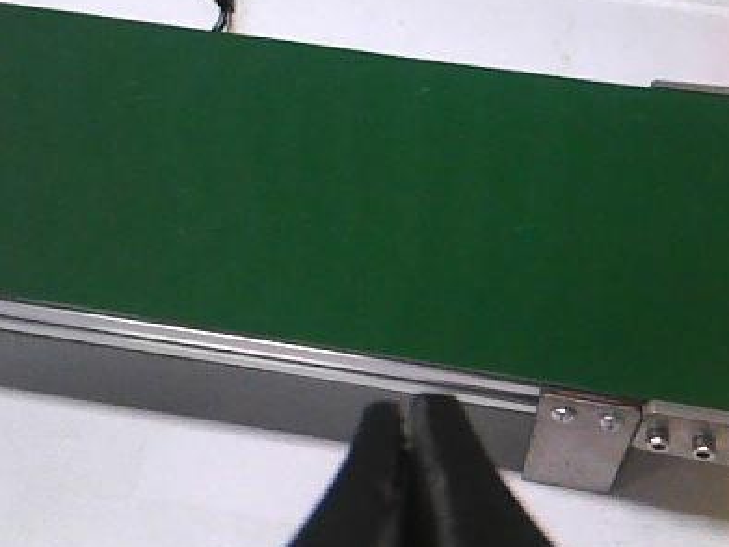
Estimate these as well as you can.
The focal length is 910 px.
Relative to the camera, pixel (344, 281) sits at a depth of 0.326 m.
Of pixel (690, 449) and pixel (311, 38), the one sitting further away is pixel (311, 38).
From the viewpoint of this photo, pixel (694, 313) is 0.315 m away.
